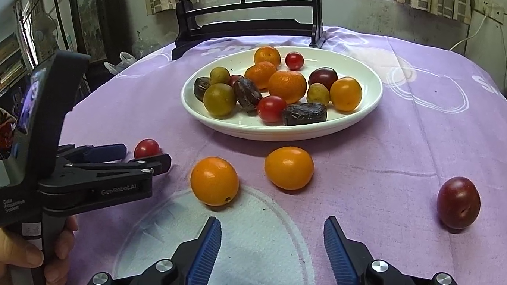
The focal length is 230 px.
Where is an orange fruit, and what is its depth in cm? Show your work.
Position in the image: (215, 179)
Opposite edges: (196, 163), (232, 199)
Span in pixels = √((232 − 196)² + (199 − 163)²) = 51 px
Real span ≈ 4.0 cm
Distance from the camera = focal length × real span / span in pixels = 230 × 4.0 / 51 = 18.0 cm
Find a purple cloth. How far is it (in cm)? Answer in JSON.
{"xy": [443, 122], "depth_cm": 23.5}
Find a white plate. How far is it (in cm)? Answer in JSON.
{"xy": [343, 120], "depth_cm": 19.2}
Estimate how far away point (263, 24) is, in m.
0.457
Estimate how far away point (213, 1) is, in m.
0.987
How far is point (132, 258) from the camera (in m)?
0.147
